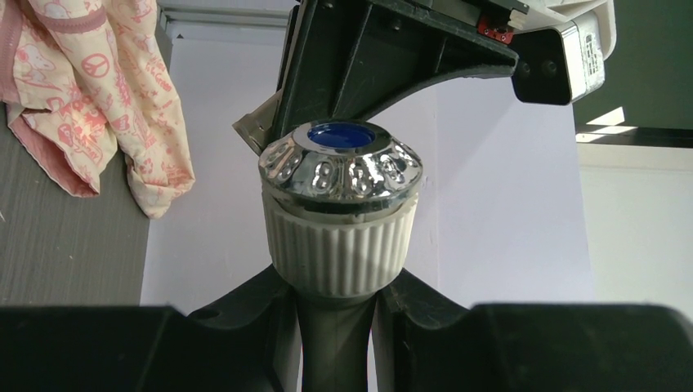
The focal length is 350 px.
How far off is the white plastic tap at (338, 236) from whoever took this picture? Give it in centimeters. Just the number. 7.8
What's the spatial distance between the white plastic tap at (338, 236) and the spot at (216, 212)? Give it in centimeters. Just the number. 68.6
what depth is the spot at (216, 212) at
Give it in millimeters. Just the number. 715
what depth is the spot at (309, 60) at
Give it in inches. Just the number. 5.8
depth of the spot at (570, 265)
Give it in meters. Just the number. 0.770
